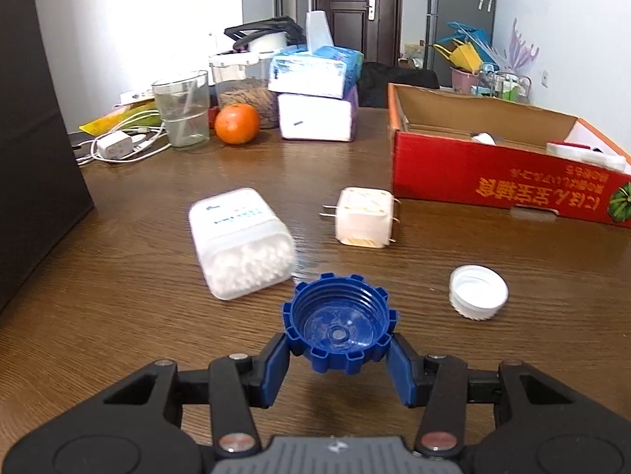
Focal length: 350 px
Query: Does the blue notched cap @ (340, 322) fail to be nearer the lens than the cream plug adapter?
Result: no
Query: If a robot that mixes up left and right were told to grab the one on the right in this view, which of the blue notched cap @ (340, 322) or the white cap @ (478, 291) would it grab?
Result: the blue notched cap
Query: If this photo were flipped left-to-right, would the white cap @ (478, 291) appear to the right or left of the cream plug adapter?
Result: left
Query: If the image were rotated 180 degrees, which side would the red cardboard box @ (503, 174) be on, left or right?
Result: left
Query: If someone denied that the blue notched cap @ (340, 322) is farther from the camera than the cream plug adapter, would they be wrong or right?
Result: right
